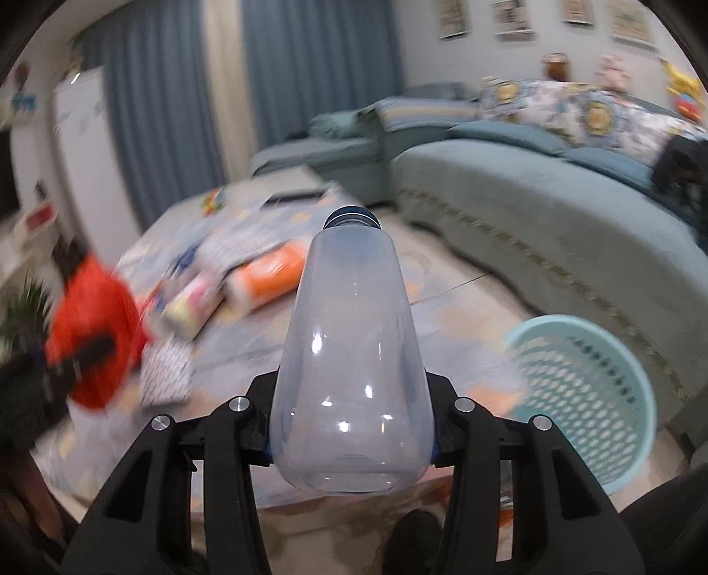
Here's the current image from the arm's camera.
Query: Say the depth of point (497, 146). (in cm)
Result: Roughly 94.5 cm.
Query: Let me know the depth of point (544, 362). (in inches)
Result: Roughly 14.2 in.
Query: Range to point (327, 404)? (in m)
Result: Roughly 0.070 m.
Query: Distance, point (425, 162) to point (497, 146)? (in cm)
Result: Roughly 33.7 cm.
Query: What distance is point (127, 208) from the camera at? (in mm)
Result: Roughly 1501 mm.
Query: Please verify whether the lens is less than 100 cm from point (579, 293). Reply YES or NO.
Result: YES.
